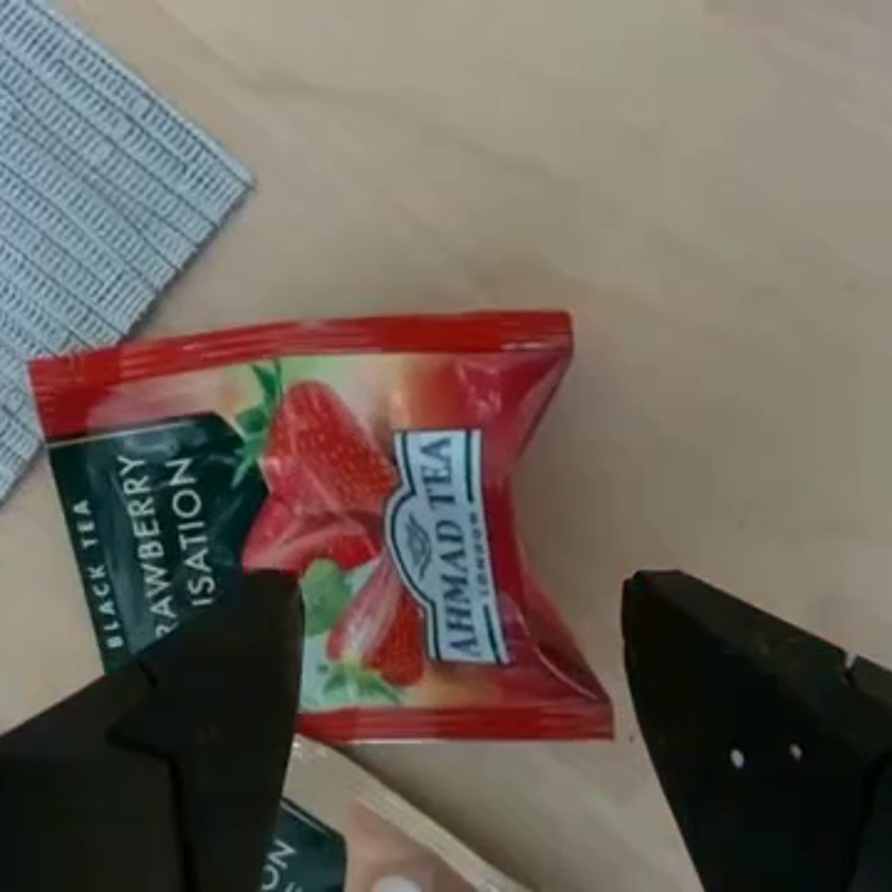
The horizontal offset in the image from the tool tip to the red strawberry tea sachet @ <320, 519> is 2.0 cm to the left.
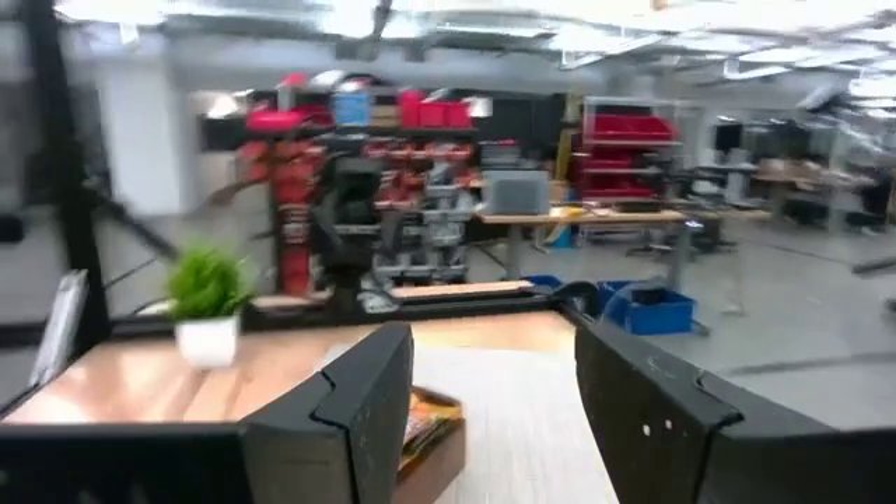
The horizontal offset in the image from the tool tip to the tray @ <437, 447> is 2.2 cm to the left.
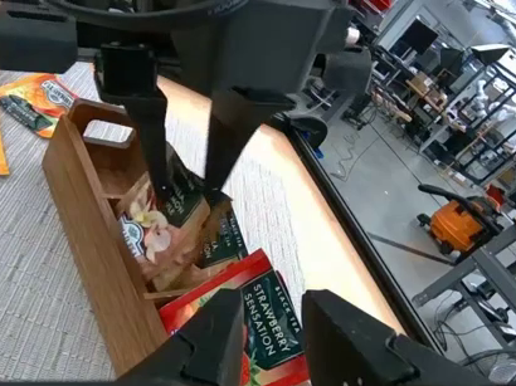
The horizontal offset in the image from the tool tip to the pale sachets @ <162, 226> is 5.4 cm to the left.
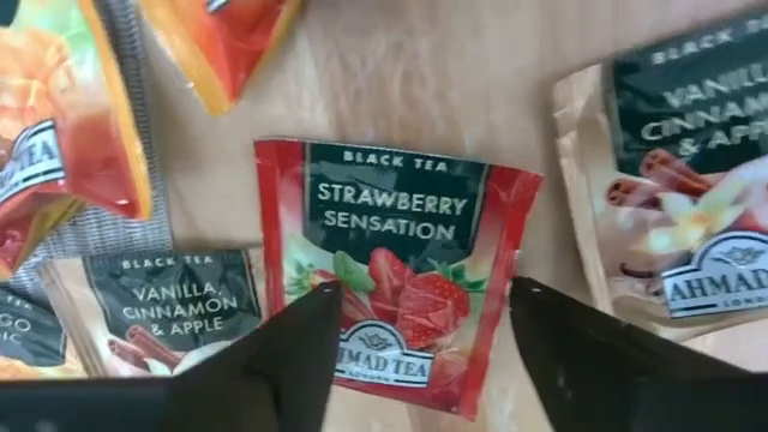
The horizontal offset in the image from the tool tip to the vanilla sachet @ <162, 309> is 6.9 cm to the left.
